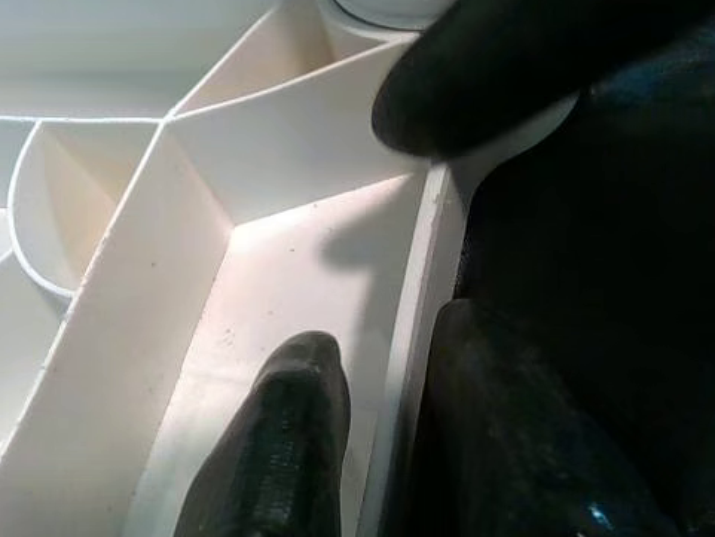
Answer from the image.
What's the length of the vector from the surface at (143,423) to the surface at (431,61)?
0.092 m
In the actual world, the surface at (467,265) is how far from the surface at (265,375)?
0.055 m
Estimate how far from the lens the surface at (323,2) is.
0.137 m
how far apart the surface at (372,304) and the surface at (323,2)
0.069 m
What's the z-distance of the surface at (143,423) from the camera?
0.126 m
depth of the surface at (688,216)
0.115 m
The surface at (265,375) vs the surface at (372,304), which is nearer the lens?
the surface at (265,375)
